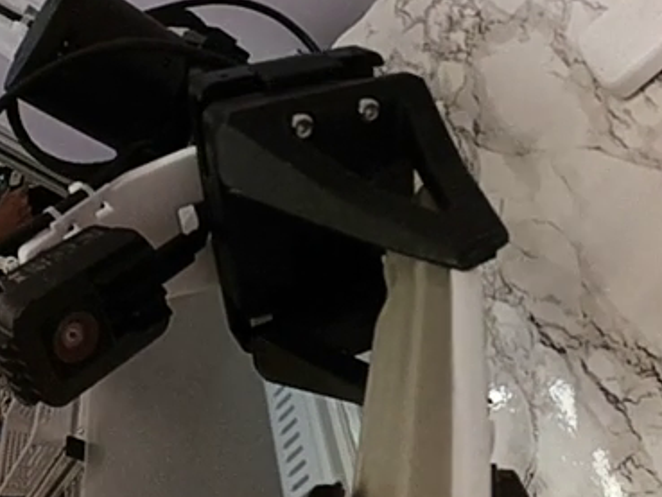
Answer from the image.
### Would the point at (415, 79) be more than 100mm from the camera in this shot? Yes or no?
yes

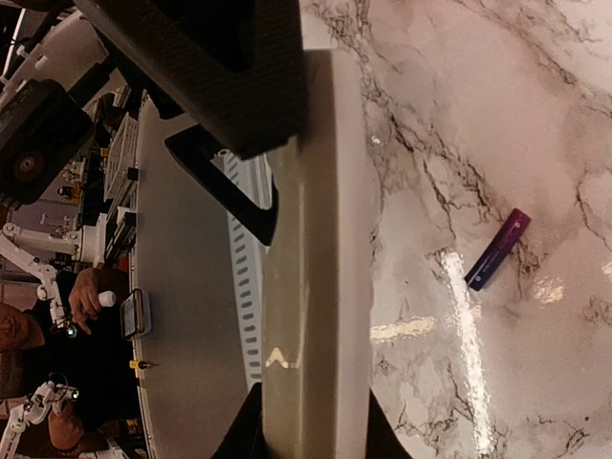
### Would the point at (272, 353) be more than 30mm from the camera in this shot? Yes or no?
yes

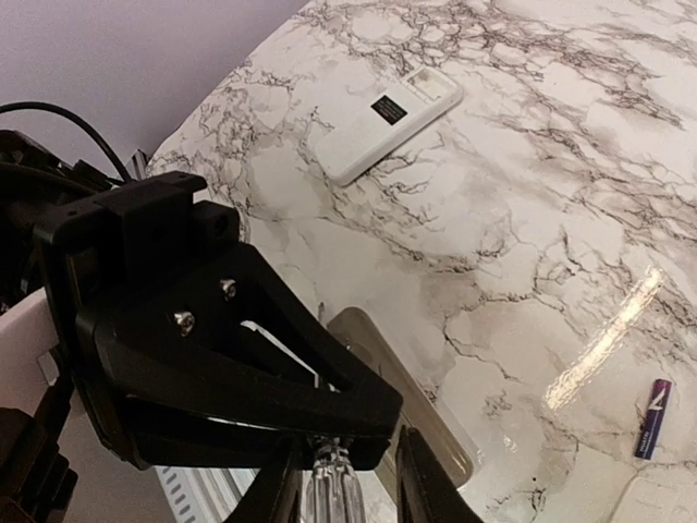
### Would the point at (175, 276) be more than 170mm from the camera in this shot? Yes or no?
no

